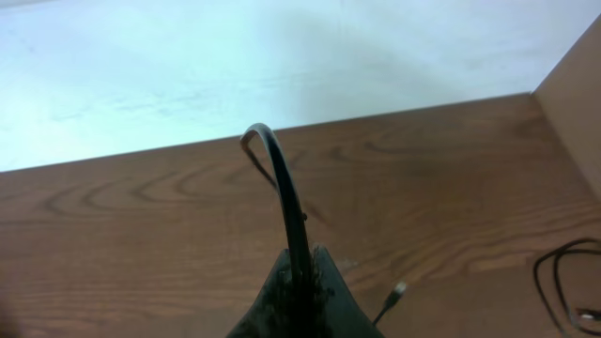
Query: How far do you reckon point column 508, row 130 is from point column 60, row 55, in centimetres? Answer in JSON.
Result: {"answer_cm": 83.1}
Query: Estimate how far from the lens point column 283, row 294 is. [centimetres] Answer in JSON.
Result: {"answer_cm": 6.9}
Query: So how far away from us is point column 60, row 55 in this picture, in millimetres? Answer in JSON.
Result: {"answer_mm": 455}
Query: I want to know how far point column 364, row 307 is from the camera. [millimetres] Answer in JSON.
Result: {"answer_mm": 512}
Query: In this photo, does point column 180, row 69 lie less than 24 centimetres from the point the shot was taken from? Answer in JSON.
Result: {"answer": false}
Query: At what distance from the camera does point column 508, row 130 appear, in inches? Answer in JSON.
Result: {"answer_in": 25.2}
